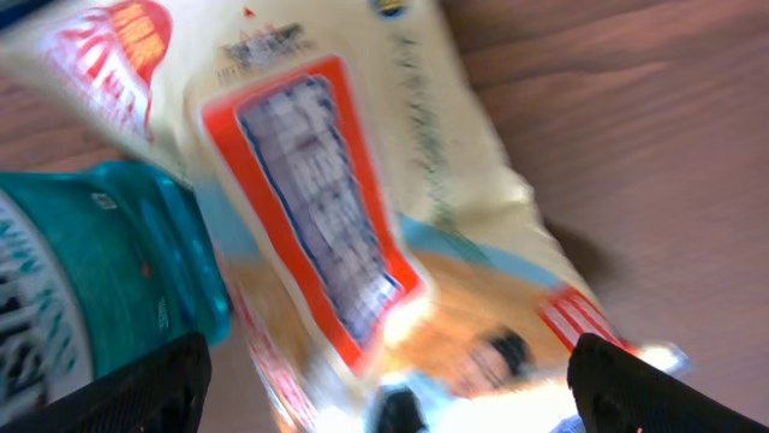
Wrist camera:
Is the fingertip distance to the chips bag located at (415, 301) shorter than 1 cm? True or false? False.
